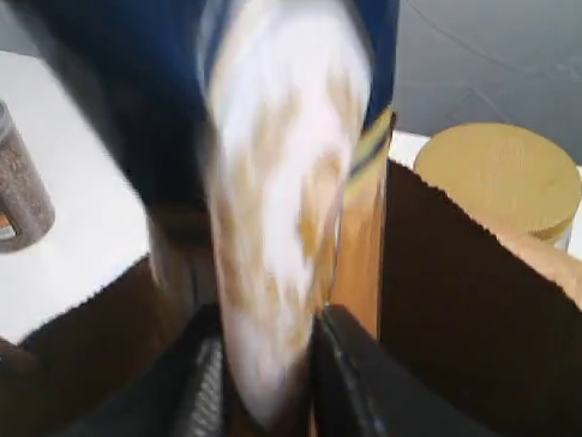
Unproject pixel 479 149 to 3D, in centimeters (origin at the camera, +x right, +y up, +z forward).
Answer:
(11.9, 4.4, 38.0)

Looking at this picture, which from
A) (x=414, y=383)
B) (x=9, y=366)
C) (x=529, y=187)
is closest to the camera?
(x=414, y=383)

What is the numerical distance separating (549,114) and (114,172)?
0.617 metres

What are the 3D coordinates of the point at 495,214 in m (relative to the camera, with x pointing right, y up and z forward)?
(0.115, 0.002, 0.340)

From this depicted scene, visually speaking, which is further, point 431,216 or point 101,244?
point 101,244

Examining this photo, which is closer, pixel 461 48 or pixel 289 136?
pixel 289 136

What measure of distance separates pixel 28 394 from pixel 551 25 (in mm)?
802

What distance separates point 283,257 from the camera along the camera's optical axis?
0.101m

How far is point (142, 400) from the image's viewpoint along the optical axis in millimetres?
78

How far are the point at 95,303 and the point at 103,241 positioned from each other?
37.9 centimetres

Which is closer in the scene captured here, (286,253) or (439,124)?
(286,253)

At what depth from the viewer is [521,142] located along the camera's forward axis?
384mm

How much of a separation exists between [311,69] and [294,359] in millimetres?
51

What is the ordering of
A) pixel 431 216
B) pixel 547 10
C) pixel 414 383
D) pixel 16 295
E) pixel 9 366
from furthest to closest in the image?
pixel 547 10
pixel 16 295
pixel 431 216
pixel 9 366
pixel 414 383

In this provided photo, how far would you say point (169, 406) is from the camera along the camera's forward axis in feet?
0.252

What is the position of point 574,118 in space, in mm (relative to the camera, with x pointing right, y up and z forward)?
(399, 142, 861)

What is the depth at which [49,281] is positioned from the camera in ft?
1.677

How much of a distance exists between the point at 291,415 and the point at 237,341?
20 millimetres

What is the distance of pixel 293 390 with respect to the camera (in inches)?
4.31

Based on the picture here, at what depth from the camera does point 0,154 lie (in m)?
0.499

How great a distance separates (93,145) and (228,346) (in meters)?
0.583

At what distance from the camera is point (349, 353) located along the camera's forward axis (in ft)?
0.311

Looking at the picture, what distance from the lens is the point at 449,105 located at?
2.957 ft
